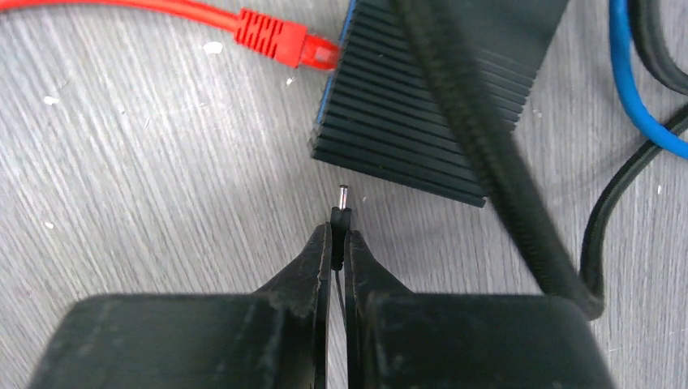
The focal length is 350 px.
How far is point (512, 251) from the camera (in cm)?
16.8
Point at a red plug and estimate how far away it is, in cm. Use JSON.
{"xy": [273, 36], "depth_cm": 11.4}
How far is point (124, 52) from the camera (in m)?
0.125
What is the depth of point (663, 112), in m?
0.155
